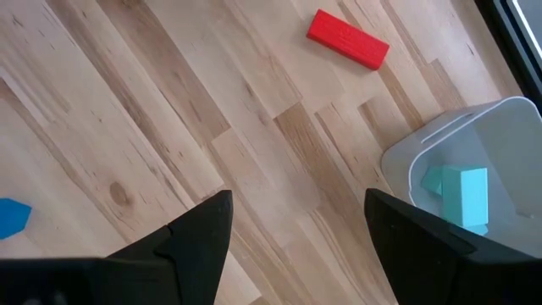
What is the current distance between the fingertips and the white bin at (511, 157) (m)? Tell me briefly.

That's about 0.333 meters.

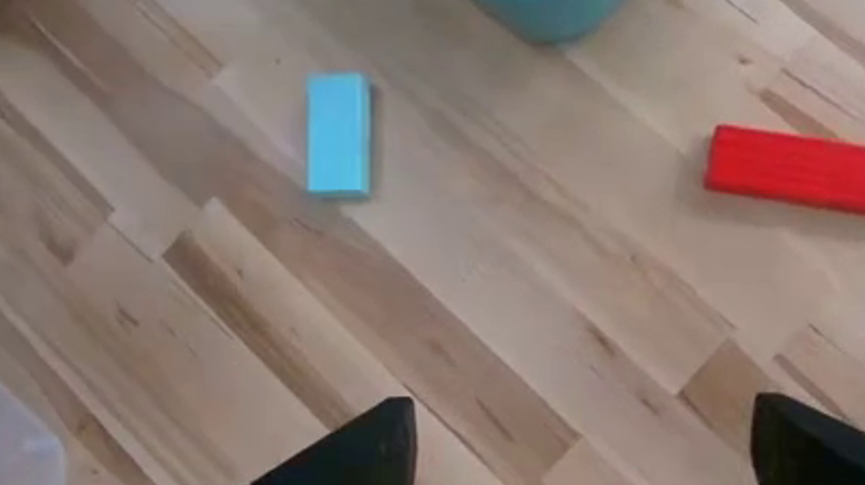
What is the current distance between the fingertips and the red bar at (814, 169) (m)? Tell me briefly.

That's about 0.257 meters.

